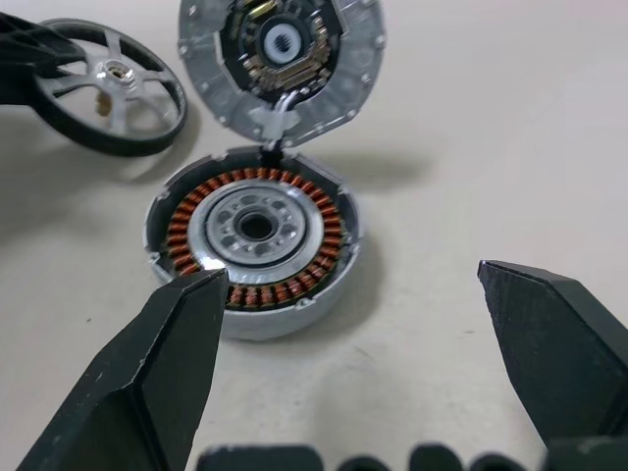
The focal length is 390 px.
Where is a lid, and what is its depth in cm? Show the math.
Position in the image: (282, 69)
Opposite edges: (188, 73), (377, 73)
Span in pixels = 377 − 188 = 189 px
Real span ≈ 8.8 cm
Depth = focal length × real span / span in pixels = 390 × 8.8 / 189 = 18.2 cm
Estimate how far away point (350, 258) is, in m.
0.166
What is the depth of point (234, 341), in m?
0.167
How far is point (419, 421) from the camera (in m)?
0.151
